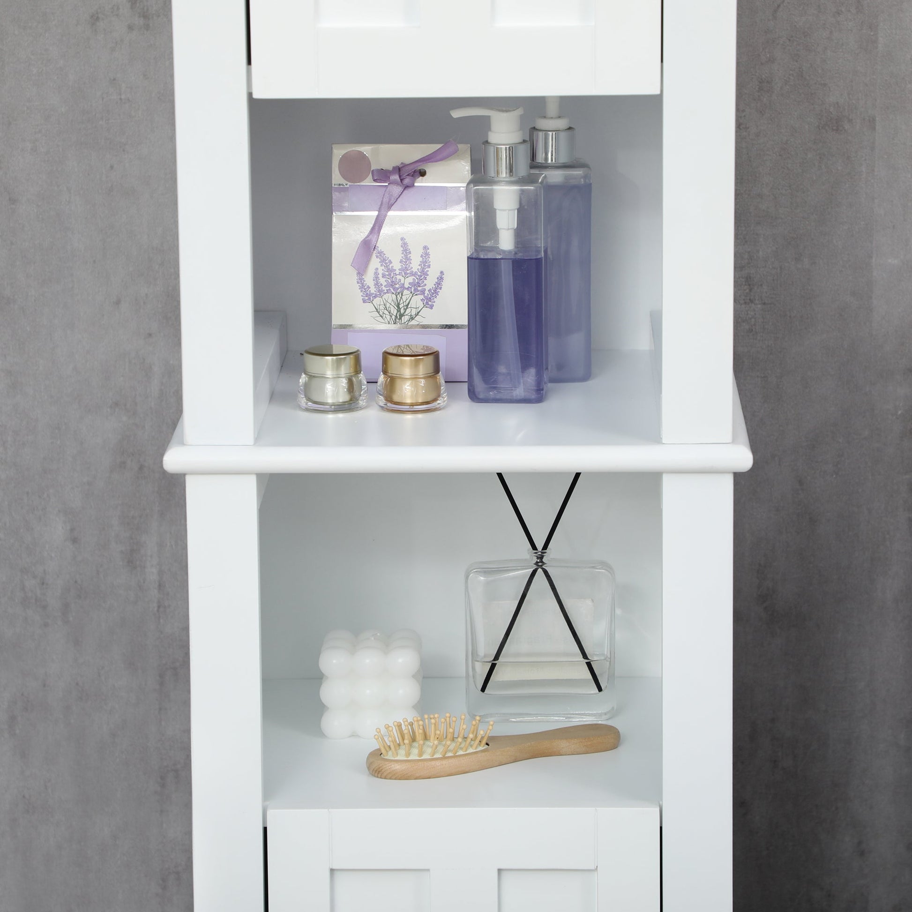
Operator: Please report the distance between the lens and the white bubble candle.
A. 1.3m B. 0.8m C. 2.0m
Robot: A. 1.3m
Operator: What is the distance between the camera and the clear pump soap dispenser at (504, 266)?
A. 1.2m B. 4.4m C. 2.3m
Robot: A. 1.2m
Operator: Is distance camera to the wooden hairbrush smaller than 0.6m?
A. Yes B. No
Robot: B. No
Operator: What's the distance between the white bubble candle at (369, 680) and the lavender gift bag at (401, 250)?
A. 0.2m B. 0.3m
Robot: B. 0.3m
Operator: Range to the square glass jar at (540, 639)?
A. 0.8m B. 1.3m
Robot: B. 1.3m
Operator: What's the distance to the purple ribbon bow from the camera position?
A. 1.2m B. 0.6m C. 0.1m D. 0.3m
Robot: A. 1.2m
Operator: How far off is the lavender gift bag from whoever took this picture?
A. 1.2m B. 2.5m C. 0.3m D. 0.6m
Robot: A. 1.2m
